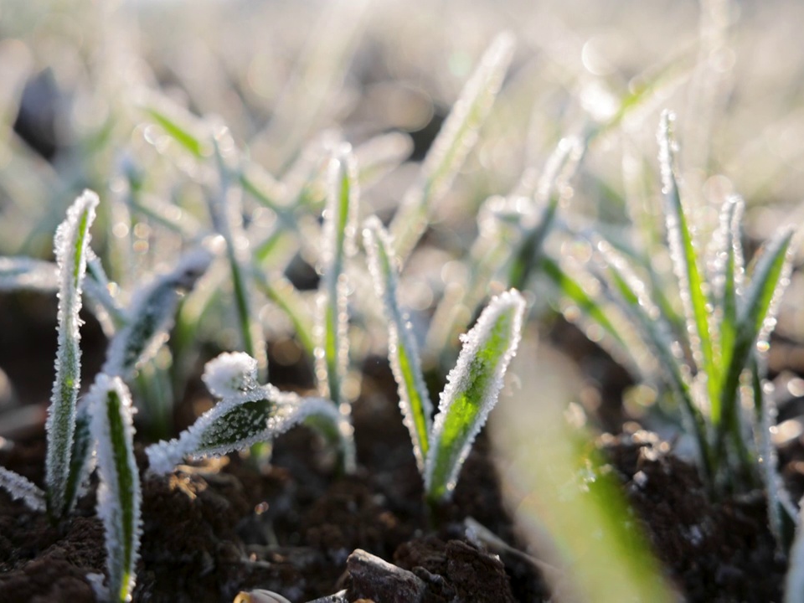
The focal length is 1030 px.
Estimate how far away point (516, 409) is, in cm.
25.7
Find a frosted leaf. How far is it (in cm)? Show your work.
Pixel: (68, 349)
Opposite edges: (54, 513), (87, 191)
Span in the image = √((87 - 54)² + (513 - 191)²) = 324 px
Real span ≈ 6.0 cm
Depth = focal length × real span / span in the image = 1030 × 6.0 / 324 = 19.1 cm
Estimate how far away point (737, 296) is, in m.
0.212
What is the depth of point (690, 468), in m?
0.223
